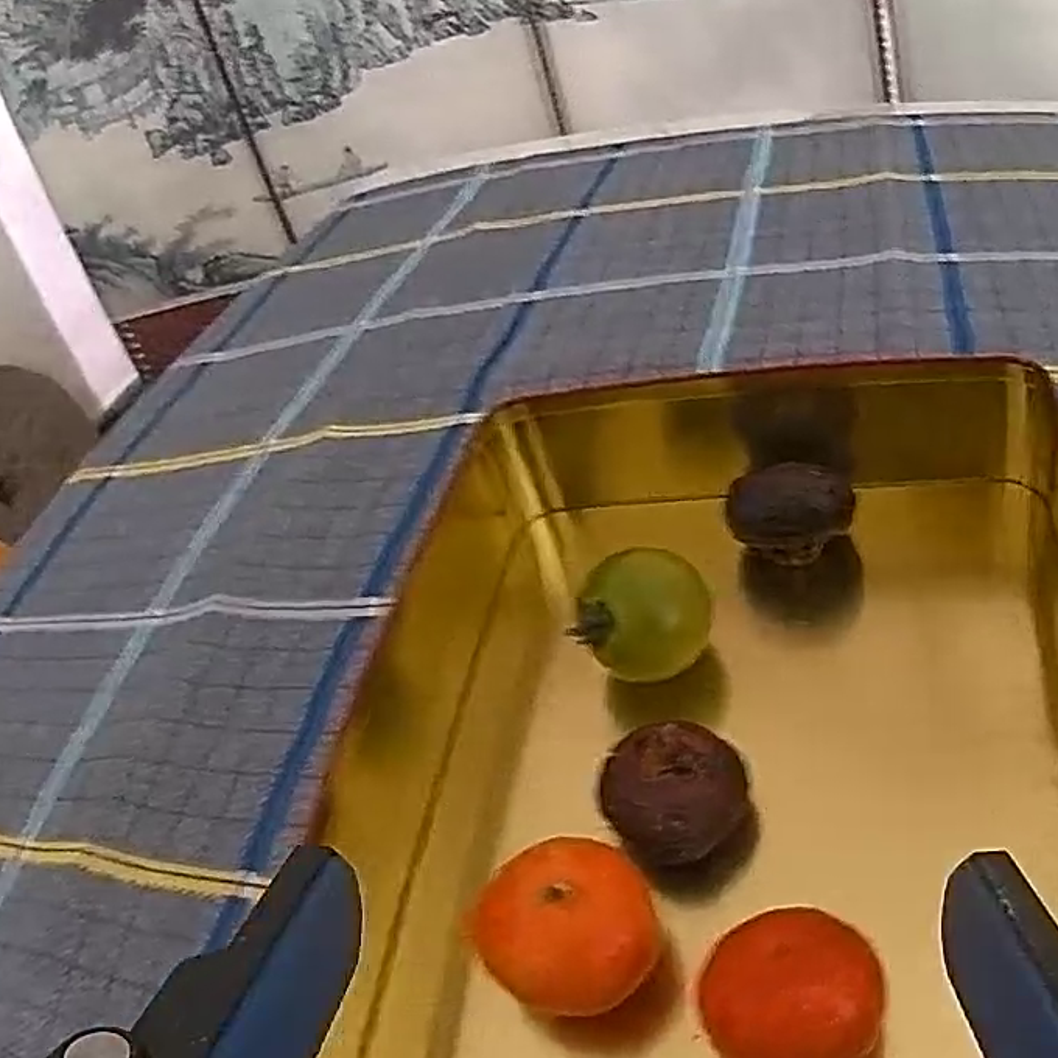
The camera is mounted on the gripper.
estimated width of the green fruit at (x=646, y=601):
3.5 centimetres
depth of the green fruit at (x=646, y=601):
24.6 centimetres
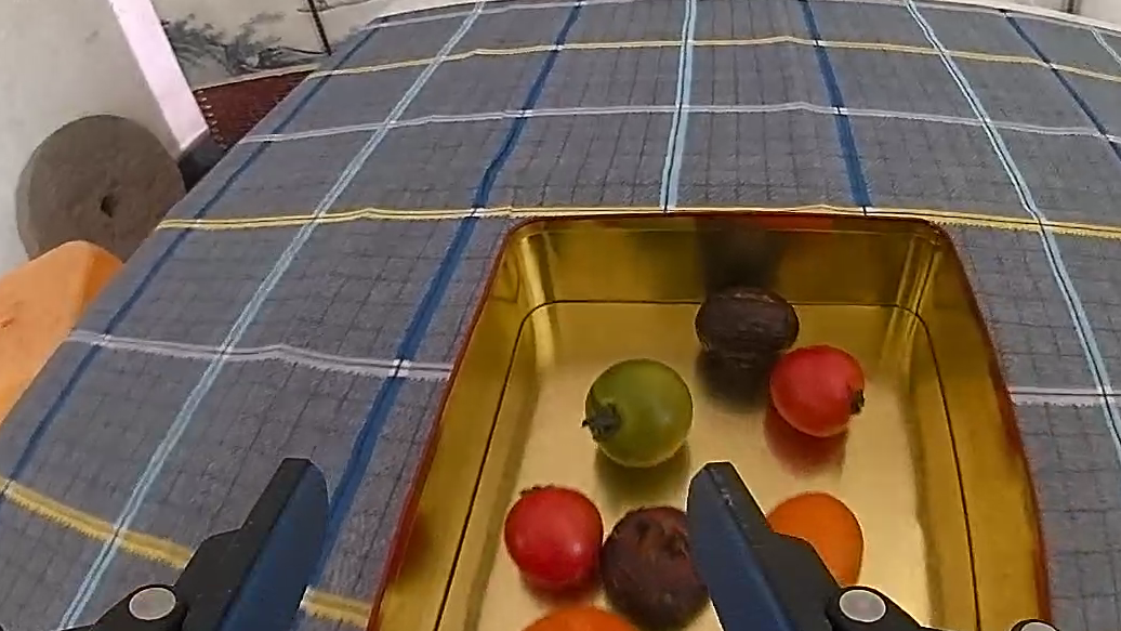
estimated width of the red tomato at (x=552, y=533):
2.9 centimetres
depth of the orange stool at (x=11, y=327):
68.0 centimetres
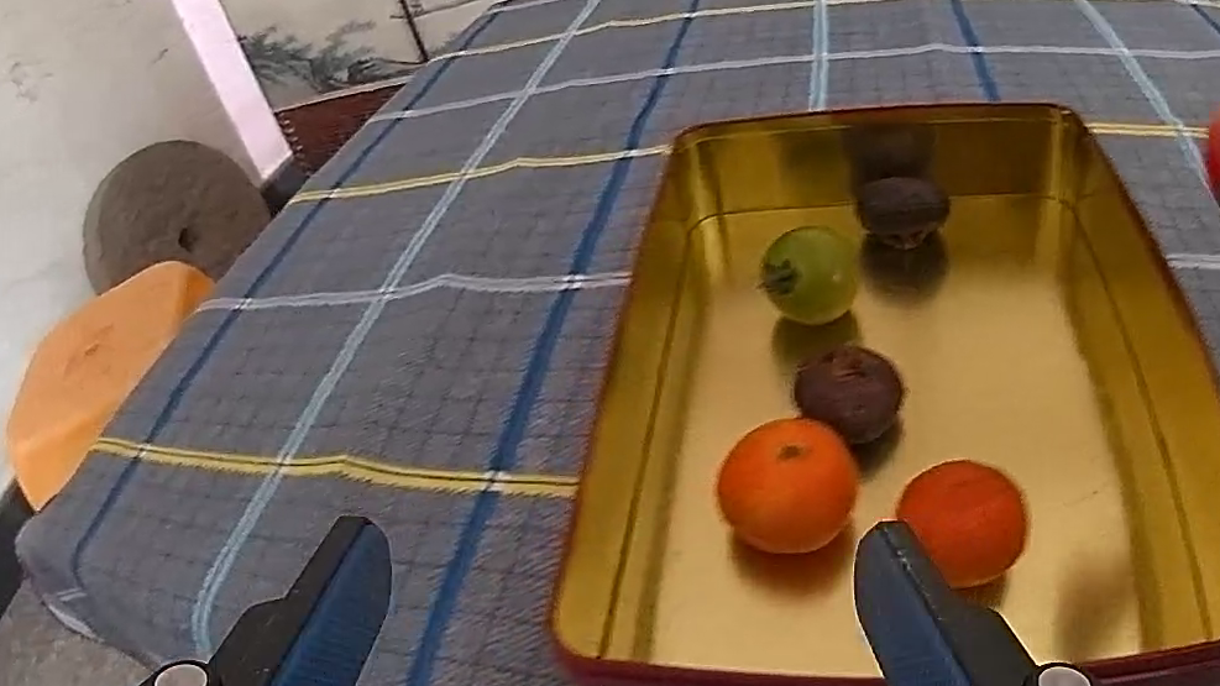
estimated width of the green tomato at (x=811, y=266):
3.5 centimetres
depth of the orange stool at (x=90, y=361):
72.6 centimetres
